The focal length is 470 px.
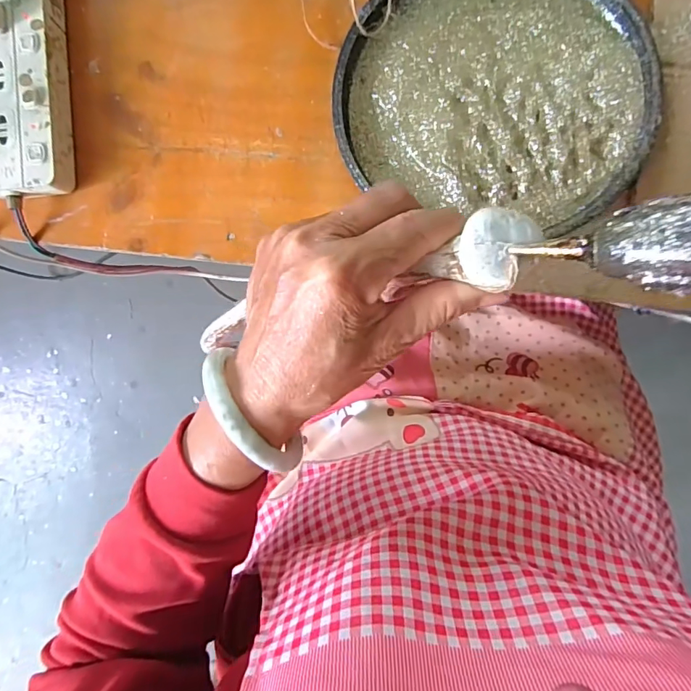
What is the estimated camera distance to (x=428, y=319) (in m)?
0.21

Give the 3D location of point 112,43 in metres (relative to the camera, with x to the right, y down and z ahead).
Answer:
(-0.200, -0.260, 0.375)

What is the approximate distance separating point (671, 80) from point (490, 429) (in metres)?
0.29

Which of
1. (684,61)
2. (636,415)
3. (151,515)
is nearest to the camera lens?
(151,515)

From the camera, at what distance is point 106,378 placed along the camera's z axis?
3.425ft

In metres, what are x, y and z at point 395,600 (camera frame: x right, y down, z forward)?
(0.022, 0.111, 0.223)

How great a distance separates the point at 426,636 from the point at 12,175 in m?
0.42

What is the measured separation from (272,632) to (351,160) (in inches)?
11.80

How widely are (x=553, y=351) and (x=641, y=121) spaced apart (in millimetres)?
214

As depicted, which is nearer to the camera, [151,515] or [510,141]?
[151,515]

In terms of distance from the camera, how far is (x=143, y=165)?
38.0 centimetres

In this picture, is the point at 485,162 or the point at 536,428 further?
the point at 536,428

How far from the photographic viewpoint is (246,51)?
36.5 centimetres

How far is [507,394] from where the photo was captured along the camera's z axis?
428 millimetres

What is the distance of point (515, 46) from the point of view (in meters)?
0.34

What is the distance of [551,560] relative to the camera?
0.865ft

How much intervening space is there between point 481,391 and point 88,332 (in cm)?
90.5

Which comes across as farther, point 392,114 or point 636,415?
point 636,415

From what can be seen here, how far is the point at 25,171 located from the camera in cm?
35.4

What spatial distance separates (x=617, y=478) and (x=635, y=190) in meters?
0.23

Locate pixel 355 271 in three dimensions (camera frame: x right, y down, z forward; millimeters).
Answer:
(4, -29, 179)

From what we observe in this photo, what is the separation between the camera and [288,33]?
359mm

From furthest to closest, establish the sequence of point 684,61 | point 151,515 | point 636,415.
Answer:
point 636,415 > point 684,61 > point 151,515
